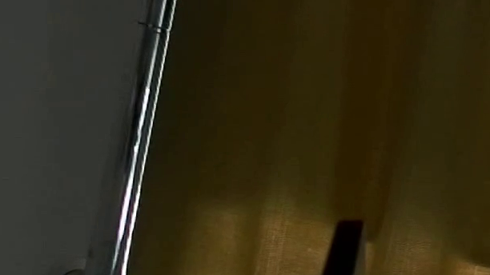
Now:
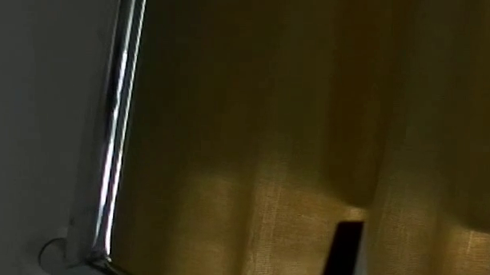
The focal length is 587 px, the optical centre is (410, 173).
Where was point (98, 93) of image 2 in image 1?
[120, 127]
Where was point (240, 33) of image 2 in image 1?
[252, 71]
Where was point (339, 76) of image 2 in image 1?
[347, 113]
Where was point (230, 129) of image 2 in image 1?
[240, 163]
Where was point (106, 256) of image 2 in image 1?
out of view
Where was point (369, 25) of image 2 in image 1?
[377, 63]
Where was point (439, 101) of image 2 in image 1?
[444, 137]
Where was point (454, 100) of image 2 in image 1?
[459, 137]
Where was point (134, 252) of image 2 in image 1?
out of view
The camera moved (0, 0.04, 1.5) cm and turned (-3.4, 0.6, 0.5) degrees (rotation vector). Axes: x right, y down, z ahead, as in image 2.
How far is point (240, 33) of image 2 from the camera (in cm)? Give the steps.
Same point in image 1: (252, 71)
Lens distortion: small
Corrected for the turn = (252, 71) rotated by (3.4, -0.6, -0.5) degrees = (242, 36)
Shift in y = 36 - 33 = 3 px, too small to triangulate
Depth by eye ≈ 106.0 cm
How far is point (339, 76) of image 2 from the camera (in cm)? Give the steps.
Same point in image 1: (347, 113)
Lens distortion: small
Corrected for the turn = (347, 113) rotated by (3.4, -0.6, -0.5) degrees = (340, 78)
Shift in y = 78 - 76 = 2 px, too small to triangulate
Depth by eye ≈ 102.3 cm
